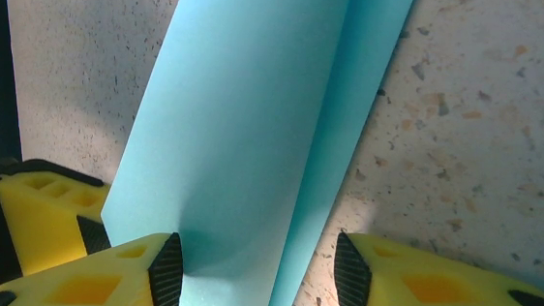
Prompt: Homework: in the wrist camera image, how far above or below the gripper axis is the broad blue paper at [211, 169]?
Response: 0.5 inches up

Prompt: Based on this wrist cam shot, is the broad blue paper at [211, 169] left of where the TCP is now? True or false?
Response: true

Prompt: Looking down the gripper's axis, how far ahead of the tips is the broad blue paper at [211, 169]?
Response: 0.7 inches

